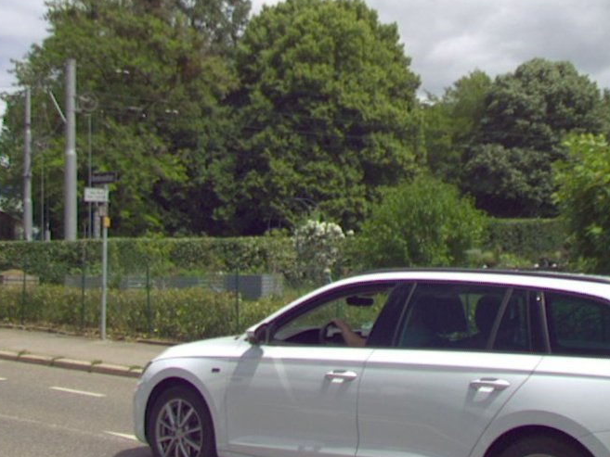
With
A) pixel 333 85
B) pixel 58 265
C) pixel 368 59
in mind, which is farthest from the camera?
pixel 368 59

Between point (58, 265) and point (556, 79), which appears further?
point (556, 79)

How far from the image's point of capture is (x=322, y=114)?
5004 cm

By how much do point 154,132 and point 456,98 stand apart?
3109cm

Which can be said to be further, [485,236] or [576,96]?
[576,96]

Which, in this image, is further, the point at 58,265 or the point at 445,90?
the point at 445,90

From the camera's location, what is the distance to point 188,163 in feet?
175

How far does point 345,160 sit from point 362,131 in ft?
7.48

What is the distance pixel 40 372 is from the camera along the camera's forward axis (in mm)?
13437

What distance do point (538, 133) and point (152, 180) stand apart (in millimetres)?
34784

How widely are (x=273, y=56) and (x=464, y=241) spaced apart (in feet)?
117

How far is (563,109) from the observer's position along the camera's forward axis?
2676 inches

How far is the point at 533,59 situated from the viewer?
242 ft

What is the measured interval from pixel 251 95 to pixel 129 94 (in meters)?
11.0

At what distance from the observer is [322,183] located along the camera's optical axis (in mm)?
50161

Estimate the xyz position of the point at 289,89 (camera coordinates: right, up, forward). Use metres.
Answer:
(-0.87, 7.43, 50.83)

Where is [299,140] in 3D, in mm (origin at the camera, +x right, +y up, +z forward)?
(-282, 4717, 51219)

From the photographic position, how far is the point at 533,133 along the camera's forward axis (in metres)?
69.1

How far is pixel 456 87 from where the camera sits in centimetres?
7690

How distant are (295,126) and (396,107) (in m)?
6.39

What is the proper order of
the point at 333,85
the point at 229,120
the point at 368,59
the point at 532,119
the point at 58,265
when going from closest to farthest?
the point at 58,265
the point at 333,85
the point at 368,59
the point at 229,120
the point at 532,119

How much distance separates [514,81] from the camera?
2827 inches

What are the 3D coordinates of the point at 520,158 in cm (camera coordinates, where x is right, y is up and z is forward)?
(1569, 494, 6785)
